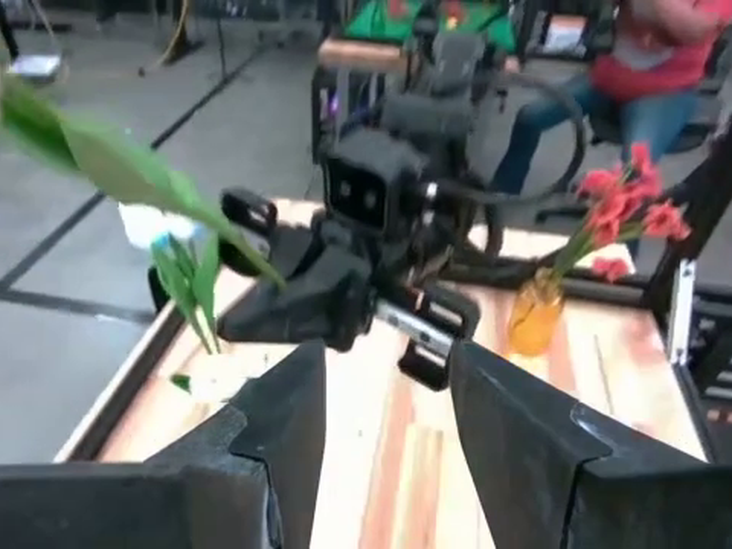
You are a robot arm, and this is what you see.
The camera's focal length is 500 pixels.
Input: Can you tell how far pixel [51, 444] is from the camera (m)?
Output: 1.47 m
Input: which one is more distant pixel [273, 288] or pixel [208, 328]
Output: Pixel [208, 328]
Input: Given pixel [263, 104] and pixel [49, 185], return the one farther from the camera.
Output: Pixel [263, 104]
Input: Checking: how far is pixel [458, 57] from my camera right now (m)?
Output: 0.44 m
